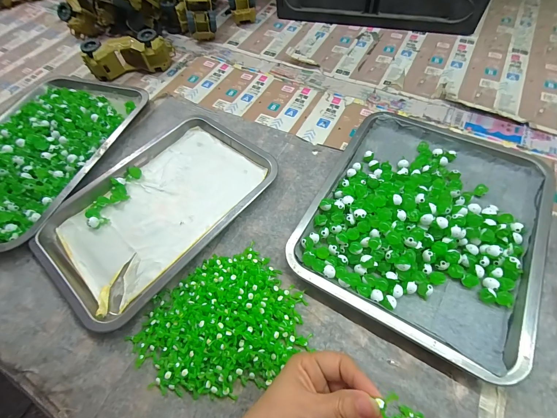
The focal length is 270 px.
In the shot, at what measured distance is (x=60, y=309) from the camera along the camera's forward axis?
32.4cm

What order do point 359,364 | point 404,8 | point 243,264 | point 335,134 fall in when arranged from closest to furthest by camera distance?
point 359,364
point 243,264
point 335,134
point 404,8

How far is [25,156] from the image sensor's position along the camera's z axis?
42.4 centimetres

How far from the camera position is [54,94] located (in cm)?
51.9

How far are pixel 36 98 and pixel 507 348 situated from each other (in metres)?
0.820

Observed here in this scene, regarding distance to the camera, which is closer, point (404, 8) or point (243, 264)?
point (243, 264)

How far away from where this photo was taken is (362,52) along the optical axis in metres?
0.555

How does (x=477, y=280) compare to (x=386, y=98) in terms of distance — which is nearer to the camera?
(x=477, y=280)

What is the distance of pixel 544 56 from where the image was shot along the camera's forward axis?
507 mm

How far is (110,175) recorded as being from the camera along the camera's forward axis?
404mm

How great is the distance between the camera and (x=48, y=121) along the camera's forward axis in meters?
0.468

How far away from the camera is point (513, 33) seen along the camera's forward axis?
546 mm

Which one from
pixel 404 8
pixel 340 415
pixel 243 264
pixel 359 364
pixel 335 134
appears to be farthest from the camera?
pixel 404 8

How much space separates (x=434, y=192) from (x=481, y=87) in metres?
0.286

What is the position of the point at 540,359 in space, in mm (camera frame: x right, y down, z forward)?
(264, 152, 270)

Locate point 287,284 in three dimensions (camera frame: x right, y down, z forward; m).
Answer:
(0.012, 0.091, 0.325)

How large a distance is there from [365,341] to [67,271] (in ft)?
1.231

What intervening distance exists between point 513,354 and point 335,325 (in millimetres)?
168

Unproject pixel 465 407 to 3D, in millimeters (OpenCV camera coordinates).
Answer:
(177, 189, 254)

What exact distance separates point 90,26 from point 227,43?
0.339 meters

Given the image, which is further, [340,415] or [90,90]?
[90,90]

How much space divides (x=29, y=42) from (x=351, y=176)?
849 mm

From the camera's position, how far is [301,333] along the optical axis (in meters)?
0.294
